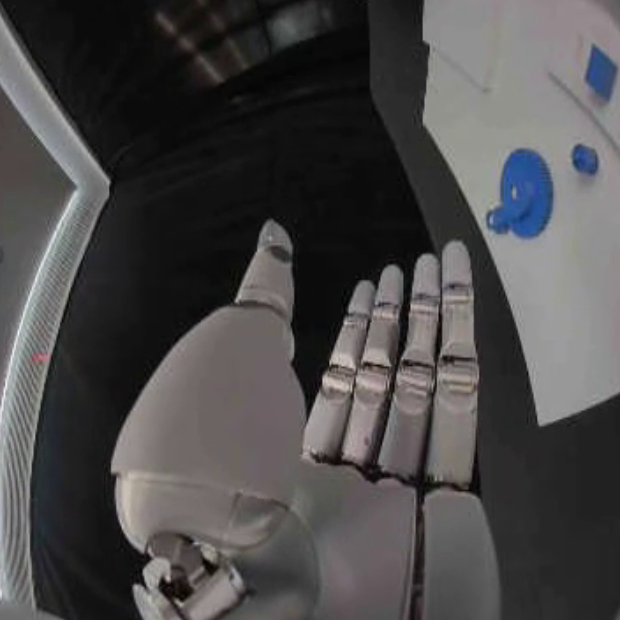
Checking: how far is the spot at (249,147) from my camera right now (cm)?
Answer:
108.7 cm
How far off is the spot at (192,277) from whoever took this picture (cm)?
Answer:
88.5 cm
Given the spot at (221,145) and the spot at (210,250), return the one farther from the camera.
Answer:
the spot at (221,145)
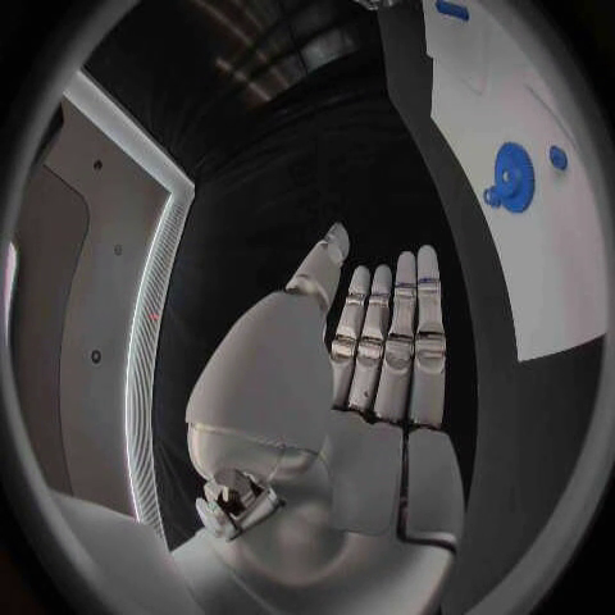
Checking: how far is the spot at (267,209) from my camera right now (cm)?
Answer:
95.2 cm
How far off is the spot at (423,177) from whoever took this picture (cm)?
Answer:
62.5 cm
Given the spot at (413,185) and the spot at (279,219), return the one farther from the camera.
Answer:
the spot at (279,219)
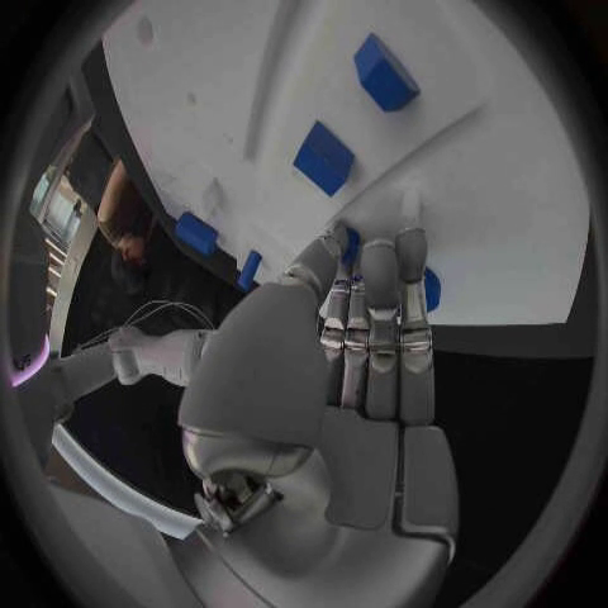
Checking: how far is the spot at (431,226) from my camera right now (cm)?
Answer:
7.9 cm
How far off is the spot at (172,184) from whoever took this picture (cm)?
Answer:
14.0 cm
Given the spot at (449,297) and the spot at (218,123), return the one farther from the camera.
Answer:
the spot at (449,297)
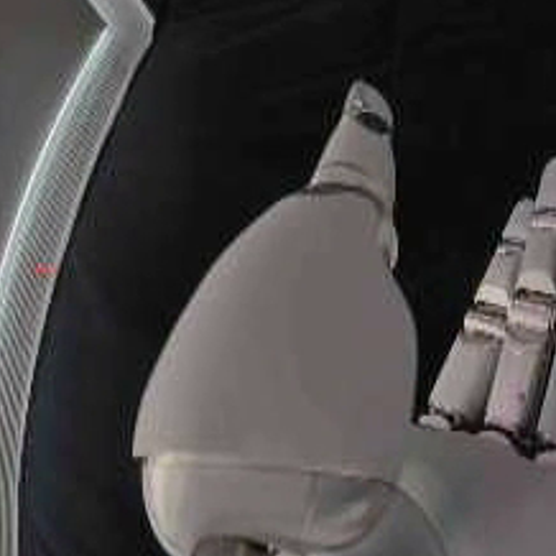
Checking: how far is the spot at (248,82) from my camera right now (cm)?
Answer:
114.0 cm
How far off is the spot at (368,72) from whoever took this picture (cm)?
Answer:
86.9 cm
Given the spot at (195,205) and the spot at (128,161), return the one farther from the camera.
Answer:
the spot at (128,161)
